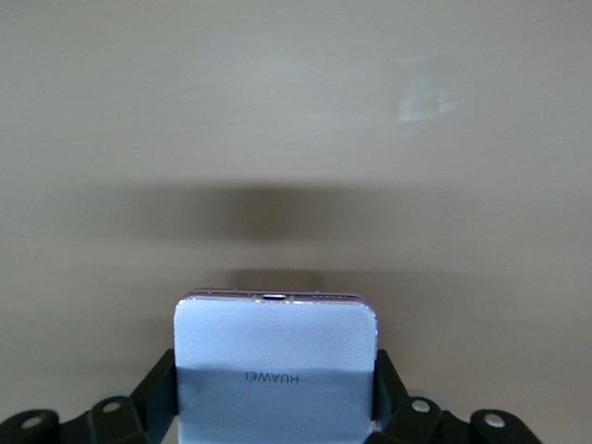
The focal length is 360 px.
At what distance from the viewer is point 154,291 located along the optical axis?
0.195 metres

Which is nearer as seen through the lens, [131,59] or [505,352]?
[131,59]

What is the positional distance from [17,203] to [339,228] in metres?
0.168

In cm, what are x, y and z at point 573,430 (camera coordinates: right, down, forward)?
(16.4, 12.2, 21.3)

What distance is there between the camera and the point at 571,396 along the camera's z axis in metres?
0.209

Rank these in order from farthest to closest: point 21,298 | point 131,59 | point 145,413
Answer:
point 21,298
point 131,59
point 145,413

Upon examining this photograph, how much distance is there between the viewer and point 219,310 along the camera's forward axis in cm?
12.3

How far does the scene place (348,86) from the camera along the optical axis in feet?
0.571

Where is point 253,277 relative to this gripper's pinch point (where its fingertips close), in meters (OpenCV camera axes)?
(-0.014, -0.034, 0.029)

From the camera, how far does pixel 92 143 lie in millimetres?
179

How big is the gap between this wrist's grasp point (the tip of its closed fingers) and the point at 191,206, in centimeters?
8.8

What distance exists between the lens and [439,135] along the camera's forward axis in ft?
0.588

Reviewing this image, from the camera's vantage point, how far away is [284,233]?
0.189 meters

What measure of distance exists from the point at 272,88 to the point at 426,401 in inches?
5.78

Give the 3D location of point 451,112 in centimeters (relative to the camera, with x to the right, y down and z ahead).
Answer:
(7.6, -5.6, 17.7)

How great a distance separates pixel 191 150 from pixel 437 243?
136mm

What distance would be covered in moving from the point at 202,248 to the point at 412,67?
0.457ft

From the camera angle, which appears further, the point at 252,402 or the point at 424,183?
the point at 424,183

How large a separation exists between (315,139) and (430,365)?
0.143 m

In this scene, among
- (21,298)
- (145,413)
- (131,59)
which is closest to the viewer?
(145,413)

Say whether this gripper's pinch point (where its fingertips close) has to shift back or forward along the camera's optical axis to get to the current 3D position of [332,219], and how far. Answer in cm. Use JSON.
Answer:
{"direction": "forward", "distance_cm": 2.3}

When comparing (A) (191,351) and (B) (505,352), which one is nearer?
(A) (191,351)

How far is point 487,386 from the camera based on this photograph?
0.207 metres

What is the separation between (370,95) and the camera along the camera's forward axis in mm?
175

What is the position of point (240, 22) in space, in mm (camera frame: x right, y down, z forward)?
(-27, -96, 168)

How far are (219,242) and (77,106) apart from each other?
0.097 meters

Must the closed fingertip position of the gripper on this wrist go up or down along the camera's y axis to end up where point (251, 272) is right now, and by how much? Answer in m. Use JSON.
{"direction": "up", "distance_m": 0.037}
